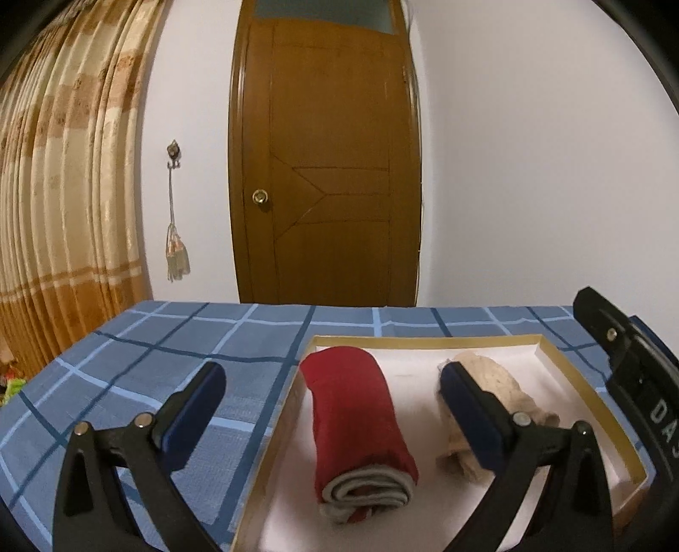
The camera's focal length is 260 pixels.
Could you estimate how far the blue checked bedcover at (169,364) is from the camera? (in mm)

approx. 259 millimeters

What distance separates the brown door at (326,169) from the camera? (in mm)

approx. 1057 millimeters

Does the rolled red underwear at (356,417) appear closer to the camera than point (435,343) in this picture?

yep

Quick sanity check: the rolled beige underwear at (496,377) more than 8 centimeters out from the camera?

yep

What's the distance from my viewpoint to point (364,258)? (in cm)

approx. 122 centimeters

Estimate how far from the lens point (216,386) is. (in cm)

approx. 9 centimeters

